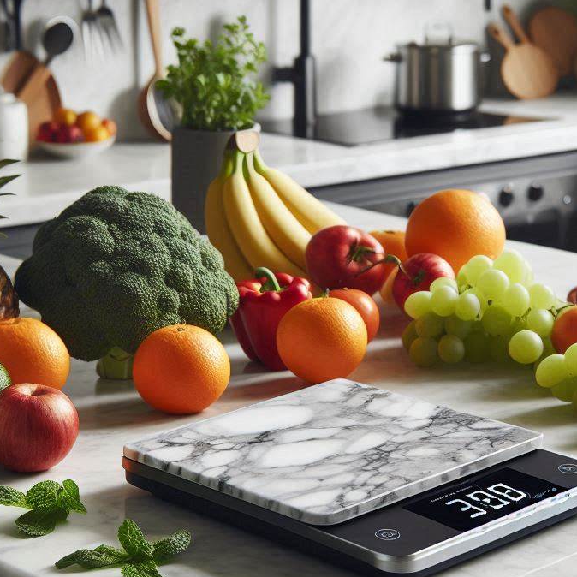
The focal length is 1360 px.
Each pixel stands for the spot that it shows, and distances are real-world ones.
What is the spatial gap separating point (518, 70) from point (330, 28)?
2.17 ft

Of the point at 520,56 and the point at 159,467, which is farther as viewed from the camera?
the point at 520,56

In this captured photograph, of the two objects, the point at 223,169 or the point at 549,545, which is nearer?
the point at 549,545

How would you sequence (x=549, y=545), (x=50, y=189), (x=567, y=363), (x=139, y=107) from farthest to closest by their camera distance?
(x=139, y=107) → (x=50, y=189) → (x=567, y=363) → (x=549, y=545)

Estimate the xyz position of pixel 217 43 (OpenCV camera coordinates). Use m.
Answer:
(-0.21, -0.71, 3.95)

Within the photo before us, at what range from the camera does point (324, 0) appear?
4.20 m

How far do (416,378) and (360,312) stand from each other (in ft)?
0.38

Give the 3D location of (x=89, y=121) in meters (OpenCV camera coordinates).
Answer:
(-0.52, -0.43, 3.58)

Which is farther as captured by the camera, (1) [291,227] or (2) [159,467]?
(1) [291,227]

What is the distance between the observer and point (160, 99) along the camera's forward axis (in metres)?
3.82

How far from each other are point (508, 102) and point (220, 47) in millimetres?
2502

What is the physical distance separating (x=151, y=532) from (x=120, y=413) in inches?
13.5

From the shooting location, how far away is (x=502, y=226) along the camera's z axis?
1898 mm

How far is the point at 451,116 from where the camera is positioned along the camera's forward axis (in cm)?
398

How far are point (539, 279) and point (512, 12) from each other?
280cm

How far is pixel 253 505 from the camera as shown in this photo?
1128 millimetres

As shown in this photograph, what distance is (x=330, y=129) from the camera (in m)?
3.92

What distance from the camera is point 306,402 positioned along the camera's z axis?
1.34 metres

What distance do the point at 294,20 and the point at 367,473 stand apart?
3158 mm

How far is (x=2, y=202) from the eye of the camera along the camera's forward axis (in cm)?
302

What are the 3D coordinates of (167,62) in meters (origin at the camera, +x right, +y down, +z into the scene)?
(-0.34, -0.64, 3.87)

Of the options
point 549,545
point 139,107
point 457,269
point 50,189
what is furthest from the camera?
point 139,107

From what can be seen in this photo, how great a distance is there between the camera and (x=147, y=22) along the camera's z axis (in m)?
3.87
